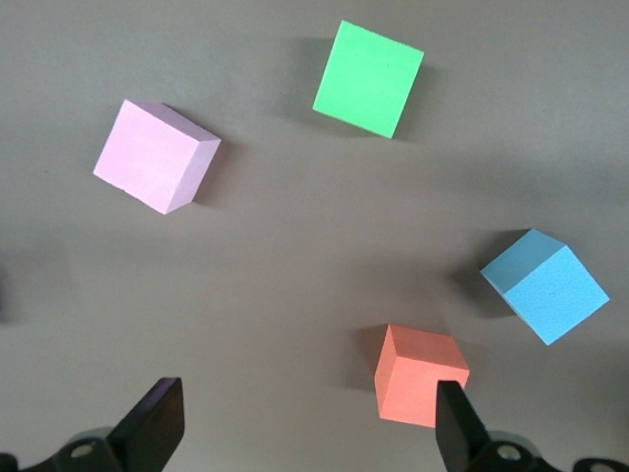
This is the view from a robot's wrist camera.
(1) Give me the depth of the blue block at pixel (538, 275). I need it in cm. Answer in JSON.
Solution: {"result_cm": 32.8}
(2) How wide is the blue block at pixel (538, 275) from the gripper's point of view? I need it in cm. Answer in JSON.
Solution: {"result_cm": 8.0}
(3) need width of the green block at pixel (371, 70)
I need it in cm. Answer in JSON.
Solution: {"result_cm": 5.9}
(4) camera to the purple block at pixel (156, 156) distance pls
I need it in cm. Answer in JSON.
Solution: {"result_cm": 31.4}
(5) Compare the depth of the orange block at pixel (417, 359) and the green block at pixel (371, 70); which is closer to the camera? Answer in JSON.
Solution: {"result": "green block"}
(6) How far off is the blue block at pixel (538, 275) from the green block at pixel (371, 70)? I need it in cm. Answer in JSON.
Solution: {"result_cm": 19.7}
